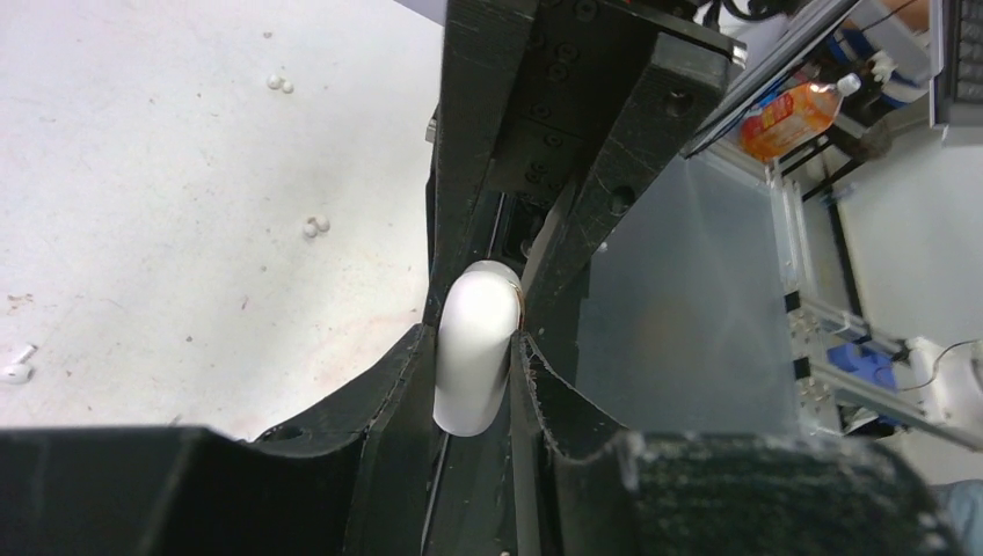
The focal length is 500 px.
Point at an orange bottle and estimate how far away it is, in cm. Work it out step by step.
Position in the image: (796, 116)
Opposite edges: (788, 90), (814, 137)
Size in pixels = √((814 − 788)² + (137 − 90)²) = 54 px
True size ≈ 10.2 cm
Distance from the camera = focal length × true size ÷ size in pixels = 500 × 10.2 ÷ 54 = 94.4 cm
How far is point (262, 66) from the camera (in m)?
0.598
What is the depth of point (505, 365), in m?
0.143
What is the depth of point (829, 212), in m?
2.560
